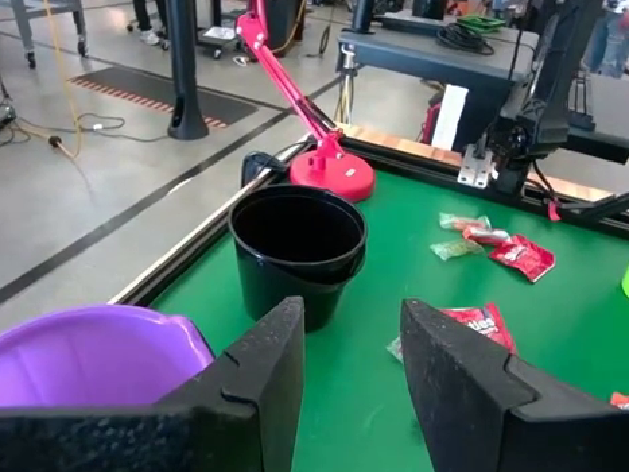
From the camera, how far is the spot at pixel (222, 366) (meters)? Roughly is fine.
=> 0.07 meters.
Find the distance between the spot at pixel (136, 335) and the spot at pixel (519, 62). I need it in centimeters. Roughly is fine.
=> 107 centimeters.
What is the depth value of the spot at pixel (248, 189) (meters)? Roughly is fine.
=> 0.69 meters.
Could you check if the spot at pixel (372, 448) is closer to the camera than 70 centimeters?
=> Yes.
